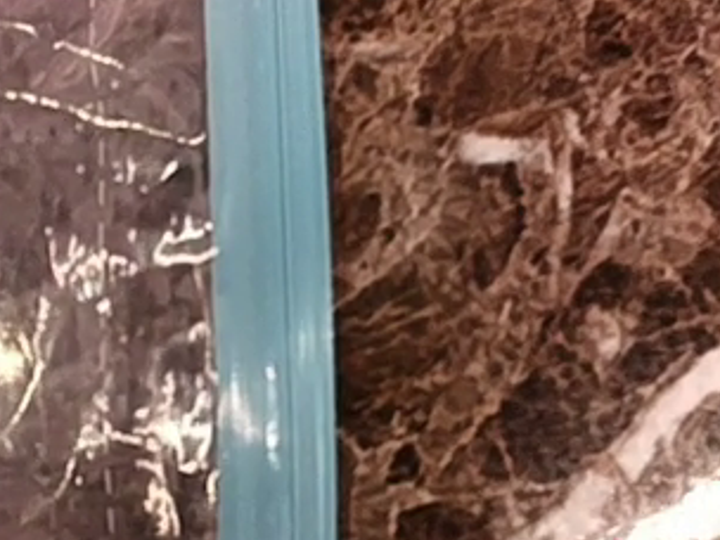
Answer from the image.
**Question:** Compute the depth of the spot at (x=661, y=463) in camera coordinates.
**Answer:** 0.097 metres

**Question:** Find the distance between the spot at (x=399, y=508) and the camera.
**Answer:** 0.095 metres

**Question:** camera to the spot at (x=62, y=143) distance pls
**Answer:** 0.093 metres

